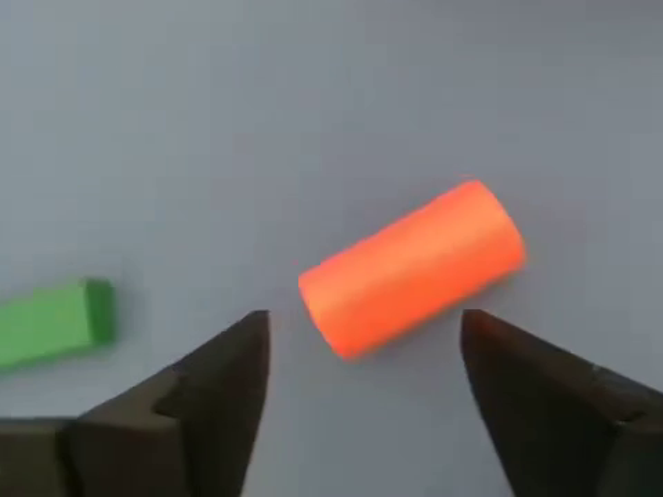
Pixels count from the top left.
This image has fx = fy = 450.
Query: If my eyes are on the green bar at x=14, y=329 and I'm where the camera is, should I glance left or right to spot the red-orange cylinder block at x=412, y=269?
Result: Right.
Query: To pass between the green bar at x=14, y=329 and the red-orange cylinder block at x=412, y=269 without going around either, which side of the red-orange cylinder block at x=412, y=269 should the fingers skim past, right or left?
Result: Left.
